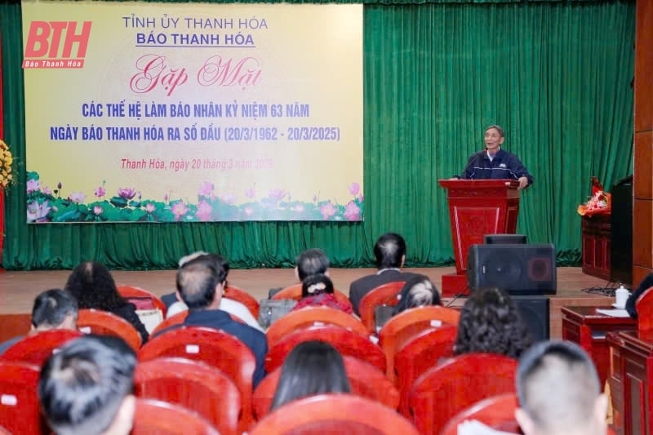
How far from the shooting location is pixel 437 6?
9984 millimetres

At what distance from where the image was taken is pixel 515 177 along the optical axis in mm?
7344

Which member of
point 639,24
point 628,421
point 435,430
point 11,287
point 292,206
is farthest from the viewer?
point 292,206

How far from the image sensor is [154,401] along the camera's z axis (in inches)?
76.1

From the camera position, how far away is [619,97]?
10125 mm

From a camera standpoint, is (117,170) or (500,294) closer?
(500,294)

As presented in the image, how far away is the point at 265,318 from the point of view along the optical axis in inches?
168

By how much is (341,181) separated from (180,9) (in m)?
2.59

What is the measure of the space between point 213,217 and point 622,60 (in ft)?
16.6

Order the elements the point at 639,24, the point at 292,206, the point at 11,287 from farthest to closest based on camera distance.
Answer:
the point at 292,206 → the point at 11,287 → the point at 639,24

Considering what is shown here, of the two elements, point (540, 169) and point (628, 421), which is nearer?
point (628, 421)

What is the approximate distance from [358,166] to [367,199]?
21.9 inches

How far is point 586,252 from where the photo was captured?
8609 millimetres

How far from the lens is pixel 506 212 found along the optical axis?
6758 mm

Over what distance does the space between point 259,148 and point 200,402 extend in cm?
738

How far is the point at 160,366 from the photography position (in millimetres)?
2449

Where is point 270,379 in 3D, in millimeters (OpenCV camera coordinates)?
(-160, 462, 2484)

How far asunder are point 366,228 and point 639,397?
6.85 metres

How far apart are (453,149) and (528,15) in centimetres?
177

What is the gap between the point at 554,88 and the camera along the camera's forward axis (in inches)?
399

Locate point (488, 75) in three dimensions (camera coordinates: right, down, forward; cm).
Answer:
(188, -165, 1008)

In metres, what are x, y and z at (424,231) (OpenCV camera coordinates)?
(1.15, 0.16, 10.16)

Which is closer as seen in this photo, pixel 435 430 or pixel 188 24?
pixel 435 430
